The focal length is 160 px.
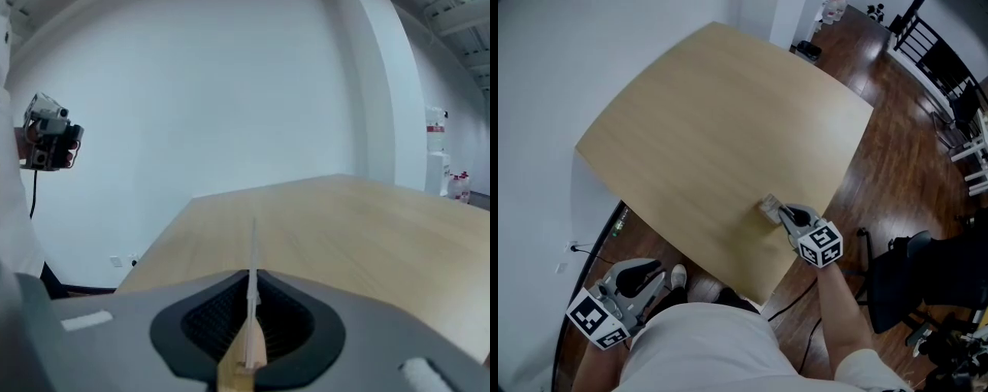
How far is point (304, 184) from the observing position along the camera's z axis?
84.4 centimetres

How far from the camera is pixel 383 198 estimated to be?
1.488 ft

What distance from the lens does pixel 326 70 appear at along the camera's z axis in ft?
2.678

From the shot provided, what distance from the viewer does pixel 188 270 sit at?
11.73 inches

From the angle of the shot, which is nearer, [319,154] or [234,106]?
[234,106]

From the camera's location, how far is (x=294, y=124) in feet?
2.949

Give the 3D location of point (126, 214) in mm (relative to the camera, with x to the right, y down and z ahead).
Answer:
(-823, 131, 938)

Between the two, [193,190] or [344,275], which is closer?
[344,275]

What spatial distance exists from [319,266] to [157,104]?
1091mm

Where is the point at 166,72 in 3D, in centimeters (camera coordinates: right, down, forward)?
(-48.1, -74.4, 74.8)

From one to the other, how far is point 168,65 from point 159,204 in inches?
34.58

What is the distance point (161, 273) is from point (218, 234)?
0.183 meters

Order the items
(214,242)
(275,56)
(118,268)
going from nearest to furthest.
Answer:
(214,242), (275,56), (118,268)

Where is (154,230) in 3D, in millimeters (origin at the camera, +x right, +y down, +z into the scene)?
(-626, 237, 983)

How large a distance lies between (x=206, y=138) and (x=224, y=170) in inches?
8.53

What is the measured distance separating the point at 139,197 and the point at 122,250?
48.9 centimetres

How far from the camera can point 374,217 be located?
35.6 centimetres

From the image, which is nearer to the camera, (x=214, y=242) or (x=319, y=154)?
(x=214, y=242)

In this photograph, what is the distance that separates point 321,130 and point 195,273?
3.464ft

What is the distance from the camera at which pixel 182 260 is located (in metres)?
0.332

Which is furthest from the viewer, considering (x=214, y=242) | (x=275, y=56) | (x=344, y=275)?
(x=275, y=56)

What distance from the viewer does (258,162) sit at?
0.939 meters

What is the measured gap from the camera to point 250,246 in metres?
0.353
